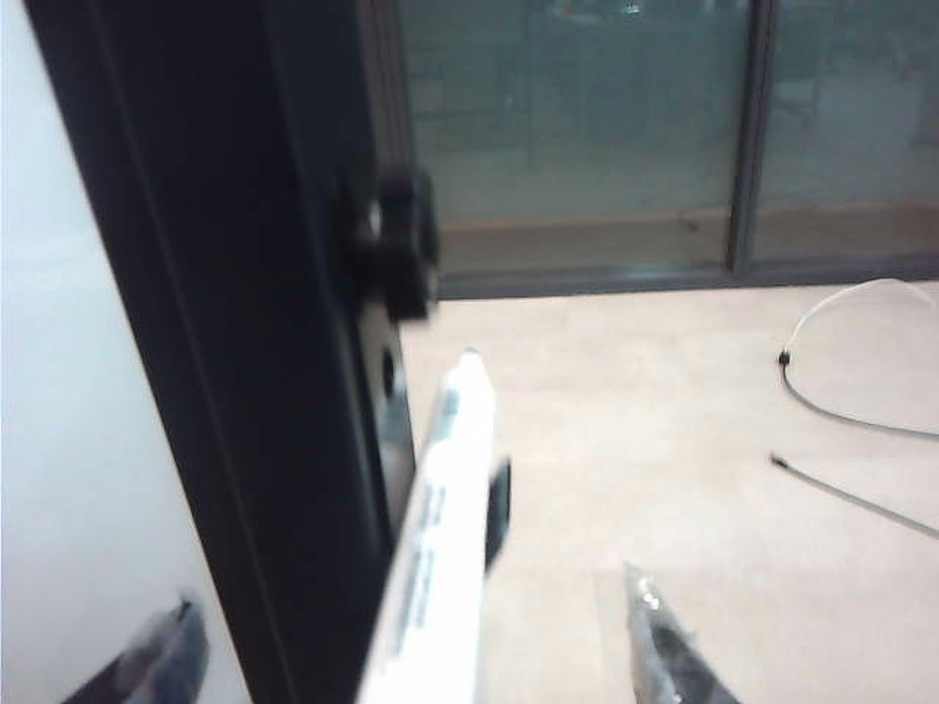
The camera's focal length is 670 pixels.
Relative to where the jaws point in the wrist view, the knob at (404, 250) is 1.9 inches up.
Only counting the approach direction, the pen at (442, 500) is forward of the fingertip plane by 0.8 inches.
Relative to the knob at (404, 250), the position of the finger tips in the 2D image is lower.
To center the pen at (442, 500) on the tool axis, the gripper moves 0.1 inches to the right and 0.1 inches up.
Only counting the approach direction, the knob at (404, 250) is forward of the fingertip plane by 0.8 inches.
